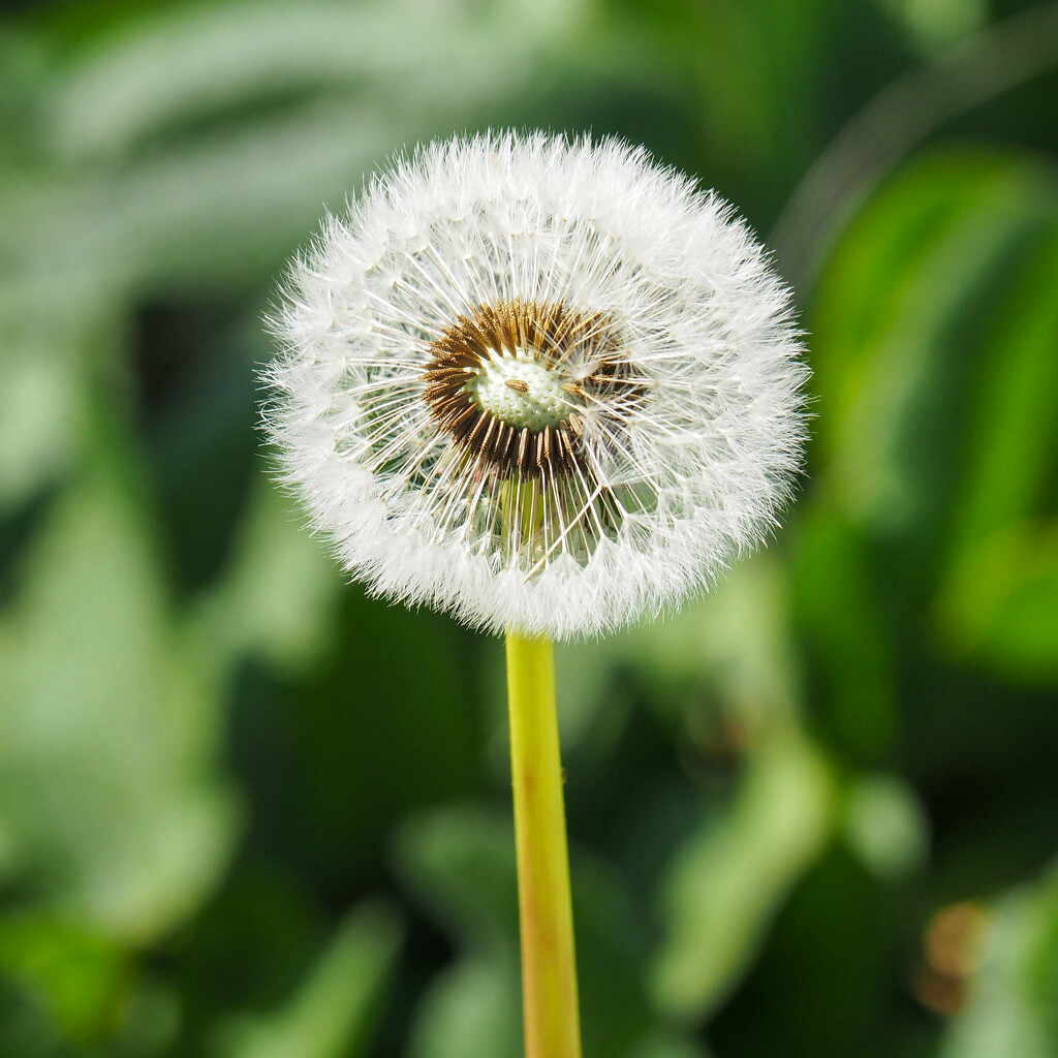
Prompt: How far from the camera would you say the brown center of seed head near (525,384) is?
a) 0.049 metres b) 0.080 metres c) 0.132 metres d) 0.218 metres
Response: c)

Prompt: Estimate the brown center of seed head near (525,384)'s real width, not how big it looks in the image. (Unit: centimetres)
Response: 1.5 centimetres

